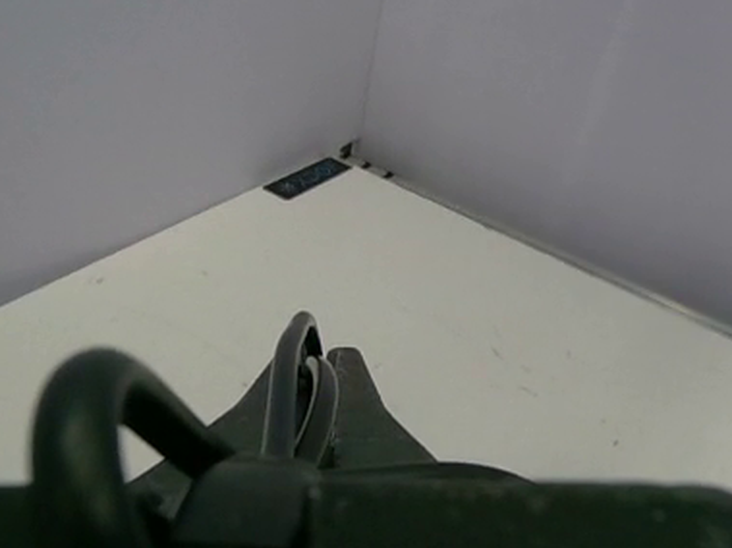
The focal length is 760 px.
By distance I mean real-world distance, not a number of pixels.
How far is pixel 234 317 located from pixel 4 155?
19.6 centimetres

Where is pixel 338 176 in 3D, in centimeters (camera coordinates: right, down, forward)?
(-2.8, -10.1, 78.5)

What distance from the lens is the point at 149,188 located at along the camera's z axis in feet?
2.056

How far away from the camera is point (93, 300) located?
1.856 feet

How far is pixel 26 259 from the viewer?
555mm

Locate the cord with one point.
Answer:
[296, 383]

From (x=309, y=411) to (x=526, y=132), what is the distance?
2.274 ft

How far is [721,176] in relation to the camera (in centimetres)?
67.2

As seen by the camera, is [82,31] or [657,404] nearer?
[82,31]

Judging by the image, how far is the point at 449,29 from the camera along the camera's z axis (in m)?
0.762

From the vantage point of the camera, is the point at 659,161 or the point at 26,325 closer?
the point at 26,325

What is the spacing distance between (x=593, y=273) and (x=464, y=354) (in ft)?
0.691

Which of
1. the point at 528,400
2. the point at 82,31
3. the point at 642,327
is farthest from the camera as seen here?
the point at 642,327

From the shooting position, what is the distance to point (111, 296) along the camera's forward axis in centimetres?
57.1

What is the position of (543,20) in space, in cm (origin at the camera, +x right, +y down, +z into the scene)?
(16.5, -23.5, 70.6)

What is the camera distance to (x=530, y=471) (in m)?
0.494

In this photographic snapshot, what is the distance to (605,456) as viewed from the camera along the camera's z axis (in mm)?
516

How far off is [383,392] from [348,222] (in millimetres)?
223
